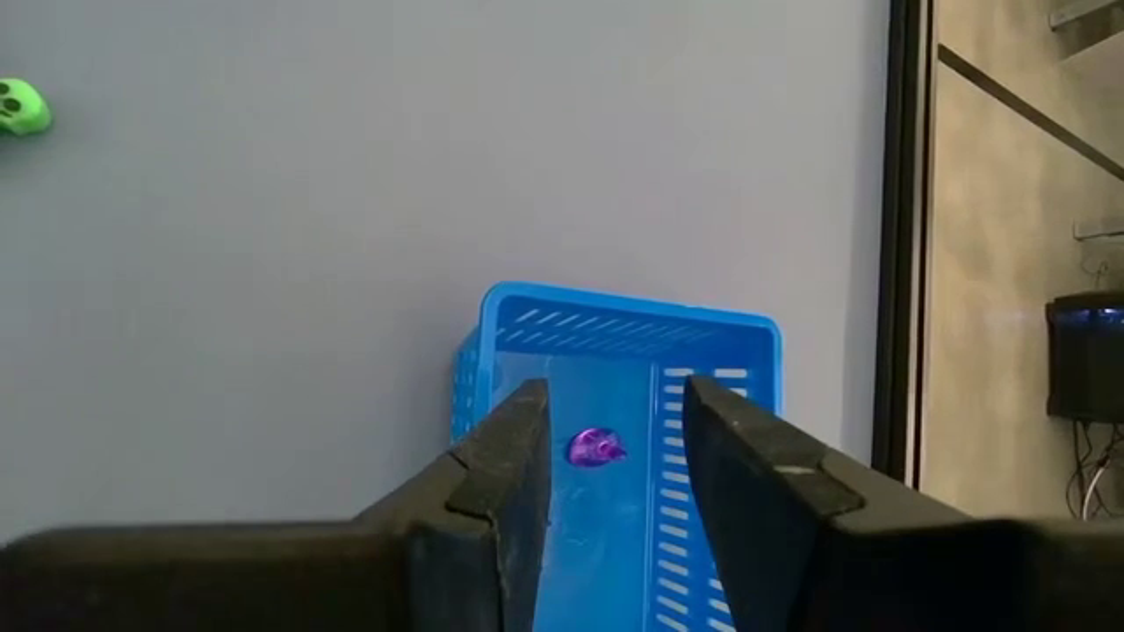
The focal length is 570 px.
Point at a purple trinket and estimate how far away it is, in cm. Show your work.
Position in the image: (598, 446)
Opposite edges: (568, 448), (622, 448)
Apparent size = 622 - 568 = 54 px
True size ≈ 2.2 cm
Distance = focal length × true size / apparent size = 570 × 2.2 / 54 = 23.2 cm
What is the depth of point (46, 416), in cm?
14.7
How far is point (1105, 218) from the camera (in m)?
2.425
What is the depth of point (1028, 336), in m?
2.014
